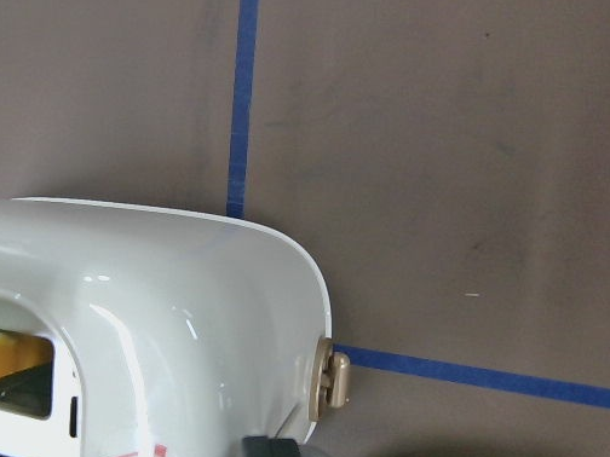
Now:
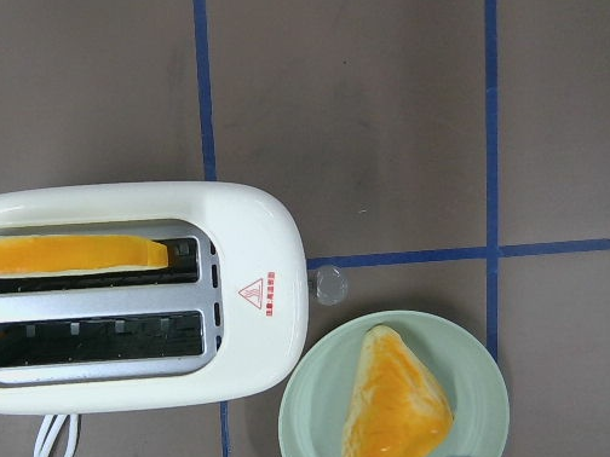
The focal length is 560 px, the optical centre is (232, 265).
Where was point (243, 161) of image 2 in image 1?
[288, 181]
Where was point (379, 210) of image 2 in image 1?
[504, 300]
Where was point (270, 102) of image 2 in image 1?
[344, 92]
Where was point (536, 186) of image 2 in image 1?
out of view
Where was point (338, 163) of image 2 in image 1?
[443, 208]
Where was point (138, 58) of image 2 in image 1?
[157, 8]
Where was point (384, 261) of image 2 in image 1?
[496, 384]
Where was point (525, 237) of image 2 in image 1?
out of view
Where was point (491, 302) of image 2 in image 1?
out of view
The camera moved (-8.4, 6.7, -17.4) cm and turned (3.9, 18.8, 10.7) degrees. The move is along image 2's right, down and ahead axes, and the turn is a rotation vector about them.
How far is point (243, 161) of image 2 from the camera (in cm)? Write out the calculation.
Match in image 1: (288, 181)
Lens distortion: small
Without the rotation = (288, 181) rotated by (-3.9, -18.8, -10.7) degrees = (90, 227)
Parallax in x = 90 - 243 = -153 px
Pixels from centre = 90 - 232 = -142 px
Depth = (focal length × move right - pixels from centre × move ahead) / parallax = (560 × (-8.4) - (-142) × (-17.4)) / (-153) = (-4704 - 2470.8) / (-153) = -7174.8 / (-153) = 46.9 cm
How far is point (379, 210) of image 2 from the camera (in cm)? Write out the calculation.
Match in image 1: (504, 300)
Lens distortion: small
Without the rotation = (504, 300) rotated by (-3.9, -18.8, -10.7) degrees = (308, 303)
Parallax in y = 303 - 210 = 93 px
Pixels from centre = 303 - 265 = 38 px
Depth = (focal length × move down - pixels from centre × move ahead) / parallax = (560 × 6.7 - 38 × (-17.4)) / 93 = (3752 - (-661.2)) / 93 = 4413.2 / 93 = 47.5 cm
